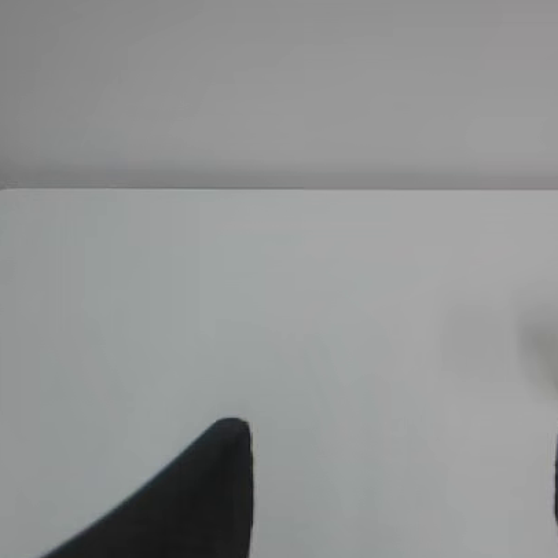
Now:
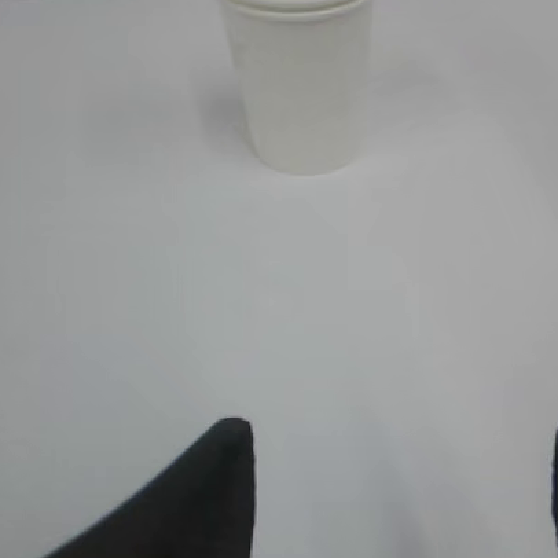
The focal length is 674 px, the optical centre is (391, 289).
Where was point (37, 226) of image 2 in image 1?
[401, 435]
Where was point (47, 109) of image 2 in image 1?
[405, 322]
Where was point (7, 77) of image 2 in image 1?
[377, 285]
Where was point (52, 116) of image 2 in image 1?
[409, 330]
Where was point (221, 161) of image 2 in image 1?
[529, 401]
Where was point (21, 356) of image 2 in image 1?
[394, 552]
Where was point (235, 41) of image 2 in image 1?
out of view
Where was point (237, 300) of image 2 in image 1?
[538, 544]
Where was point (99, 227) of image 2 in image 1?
[442, 447]
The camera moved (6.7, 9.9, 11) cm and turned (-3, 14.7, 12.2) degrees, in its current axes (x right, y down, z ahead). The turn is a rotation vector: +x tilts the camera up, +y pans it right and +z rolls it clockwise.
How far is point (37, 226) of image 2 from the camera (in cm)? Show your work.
In image 1: (401, 435)
Lens distortion: small
Corrected for the turn = (401, 435) rotated by (3, -14.7, -12.2) degrees = (255, 415)
Shift in x = 255 - 37 = 218 px
Pixels from centre = 255 - 391 = -136 px
Depth = (focal length * move right - pixels from centre * move ahead) / shift = (674 * 6.7 - (-136) * 11) / 218 = (4515.8 - (-1496)) / 218 = 6011.8 / 218 = 27.6 cm
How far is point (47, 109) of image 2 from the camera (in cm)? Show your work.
In image 1: (405, 322)
Lens distortion: small
Corrected for the turn = (405, 322) rotated by (3, -14.7, -12.2) degrees = (234, 302)
Shift in y = 302 - 109 = 193 px
Pixels from centre = 302 - 289 = 13 px
Depth = (focal length * move down - pixels from centre * move ahead) / shift = (674 * 9.9 - 13 * 11) / 193 = (6672.6 - 143) / 193 = 6529.6 / 193 = 33.8 cm
